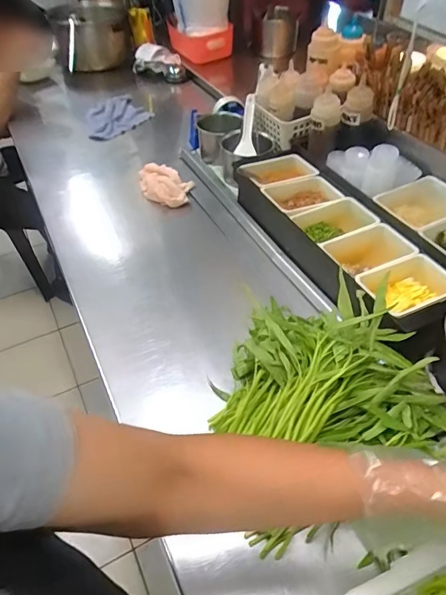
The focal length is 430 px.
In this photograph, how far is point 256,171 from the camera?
86.8 centimetres

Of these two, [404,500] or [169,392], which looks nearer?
[404,500]

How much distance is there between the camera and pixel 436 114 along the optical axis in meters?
0.721

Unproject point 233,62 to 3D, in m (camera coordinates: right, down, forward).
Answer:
(0.035, -0.797, 1.445)

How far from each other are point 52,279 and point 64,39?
92.1 centimetres

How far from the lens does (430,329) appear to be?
57.5 centimetres

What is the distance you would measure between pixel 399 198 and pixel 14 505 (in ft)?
2.445

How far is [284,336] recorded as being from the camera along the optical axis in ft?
1.770

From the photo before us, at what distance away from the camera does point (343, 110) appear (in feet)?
2.648

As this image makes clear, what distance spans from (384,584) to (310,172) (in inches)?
28.24

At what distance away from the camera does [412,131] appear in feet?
2.600

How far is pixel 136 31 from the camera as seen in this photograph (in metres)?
1.378

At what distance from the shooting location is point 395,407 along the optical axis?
476 mm

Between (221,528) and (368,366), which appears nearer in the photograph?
(221,528)

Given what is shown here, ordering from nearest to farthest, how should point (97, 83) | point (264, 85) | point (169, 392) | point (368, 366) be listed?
point (368, 366) → point (169, 392) → point (264, 85) → point (97, 83)

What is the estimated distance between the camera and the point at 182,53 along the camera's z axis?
1.423 meters

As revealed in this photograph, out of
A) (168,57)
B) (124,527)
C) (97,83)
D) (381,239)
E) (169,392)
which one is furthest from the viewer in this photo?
(97,83)

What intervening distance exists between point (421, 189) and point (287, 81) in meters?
0.367

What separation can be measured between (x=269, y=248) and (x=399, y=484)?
546 millimetres

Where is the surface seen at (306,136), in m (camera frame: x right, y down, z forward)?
(0.178, -0.343, 0.906)

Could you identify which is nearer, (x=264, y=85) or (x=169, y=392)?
(x=169, y=392)

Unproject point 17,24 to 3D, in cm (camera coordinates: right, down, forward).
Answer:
(-74.2, -98.4, 153.7)

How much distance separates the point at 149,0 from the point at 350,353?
1.462 m
